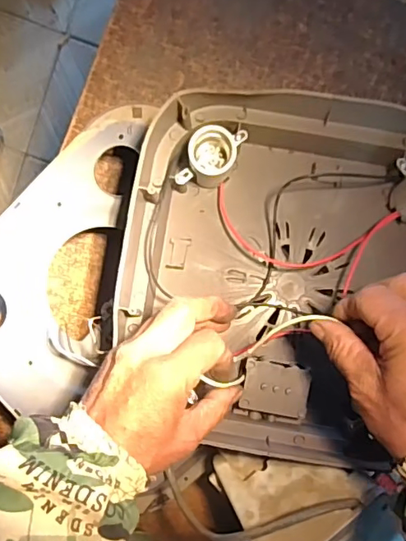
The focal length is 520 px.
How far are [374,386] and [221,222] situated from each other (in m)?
0.20

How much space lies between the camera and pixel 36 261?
0.46 meters

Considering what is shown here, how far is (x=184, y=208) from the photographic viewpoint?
44.7cm

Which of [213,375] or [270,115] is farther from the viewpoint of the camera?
[270,115]

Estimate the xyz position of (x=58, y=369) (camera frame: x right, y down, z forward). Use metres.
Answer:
(-0.129, 0.091, 0.447)

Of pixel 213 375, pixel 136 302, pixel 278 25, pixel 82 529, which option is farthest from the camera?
pixel 278 25

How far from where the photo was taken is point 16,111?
4.340ft

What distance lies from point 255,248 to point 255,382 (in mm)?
112

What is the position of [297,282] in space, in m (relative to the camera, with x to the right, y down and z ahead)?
(0.078, 0.015, 0.435)

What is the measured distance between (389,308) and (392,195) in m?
0.17

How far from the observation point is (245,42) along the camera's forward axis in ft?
1.74

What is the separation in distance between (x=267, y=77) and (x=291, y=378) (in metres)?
0.29

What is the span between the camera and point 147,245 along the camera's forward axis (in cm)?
41.3

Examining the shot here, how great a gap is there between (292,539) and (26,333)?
0.28m

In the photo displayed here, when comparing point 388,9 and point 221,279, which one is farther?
point 388,9

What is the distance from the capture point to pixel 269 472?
1.314ft

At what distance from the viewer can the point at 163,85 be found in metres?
0.53

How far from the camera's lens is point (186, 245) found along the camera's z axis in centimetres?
44.2

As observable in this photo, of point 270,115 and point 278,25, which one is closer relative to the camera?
point 270,115

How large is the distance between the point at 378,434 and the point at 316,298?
0.16 m

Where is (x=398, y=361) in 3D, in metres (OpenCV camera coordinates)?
(0.107, 0.053, 0.282)

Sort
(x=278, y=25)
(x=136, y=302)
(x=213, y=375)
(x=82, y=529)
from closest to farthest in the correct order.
1. (x=82, y=529)
2. (x=213, y=375)
3. (x=136, y=302)
4. (x=278, y=25)

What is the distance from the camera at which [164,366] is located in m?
0.31
